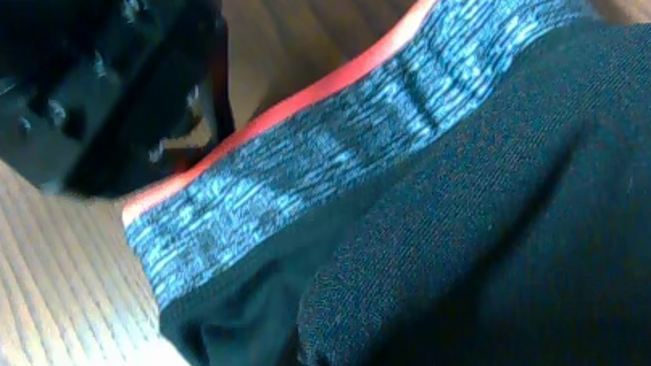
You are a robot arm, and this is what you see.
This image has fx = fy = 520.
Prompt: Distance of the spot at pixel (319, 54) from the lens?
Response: Around 8.9 in.

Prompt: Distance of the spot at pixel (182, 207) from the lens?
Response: Around 6.8 in.

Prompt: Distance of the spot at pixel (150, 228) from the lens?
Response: Around 6.9 in.

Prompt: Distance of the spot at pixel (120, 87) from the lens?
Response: Around 4.9 in.

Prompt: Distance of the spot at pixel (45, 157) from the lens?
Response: Around 4.8 in.

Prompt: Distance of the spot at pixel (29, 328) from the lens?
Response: Around 9.5 in.

